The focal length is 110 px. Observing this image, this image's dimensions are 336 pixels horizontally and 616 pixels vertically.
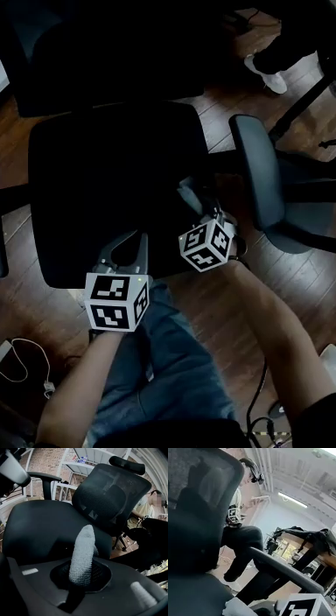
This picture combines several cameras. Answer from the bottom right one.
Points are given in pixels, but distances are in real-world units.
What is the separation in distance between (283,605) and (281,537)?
0.602 m

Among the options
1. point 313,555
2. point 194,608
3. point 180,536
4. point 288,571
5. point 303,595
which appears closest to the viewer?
point 303,595

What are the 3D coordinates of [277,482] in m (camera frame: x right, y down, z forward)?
(1.017, -1.944, 4.614)

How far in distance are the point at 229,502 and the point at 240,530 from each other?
535 mm

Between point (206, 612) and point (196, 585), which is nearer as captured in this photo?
point (206, 612)

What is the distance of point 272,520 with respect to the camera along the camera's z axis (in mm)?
5526

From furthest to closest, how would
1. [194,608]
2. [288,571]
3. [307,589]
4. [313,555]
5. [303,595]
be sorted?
[313,555] > [288,571] > [307,589] > [194,608] > [303,595]

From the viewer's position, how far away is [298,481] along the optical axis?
3932mm

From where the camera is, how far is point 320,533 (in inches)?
15.91

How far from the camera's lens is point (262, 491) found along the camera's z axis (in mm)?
5568

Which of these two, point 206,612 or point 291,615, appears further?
point 206,612

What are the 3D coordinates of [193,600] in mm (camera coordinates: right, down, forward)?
(-145, 173, 220)

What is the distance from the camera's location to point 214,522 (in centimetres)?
42.8

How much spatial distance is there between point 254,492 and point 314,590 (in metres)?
4.537

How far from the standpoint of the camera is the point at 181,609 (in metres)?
0.173

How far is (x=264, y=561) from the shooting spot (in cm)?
32.6

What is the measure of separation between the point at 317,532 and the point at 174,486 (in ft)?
1.692

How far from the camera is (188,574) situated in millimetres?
345

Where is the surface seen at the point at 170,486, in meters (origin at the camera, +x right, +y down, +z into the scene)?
(-0.251, -0.173, 0.316)

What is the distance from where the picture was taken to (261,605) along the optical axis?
22.0 cm

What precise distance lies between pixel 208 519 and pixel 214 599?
29.0cm

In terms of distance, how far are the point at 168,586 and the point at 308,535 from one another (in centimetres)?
50.8
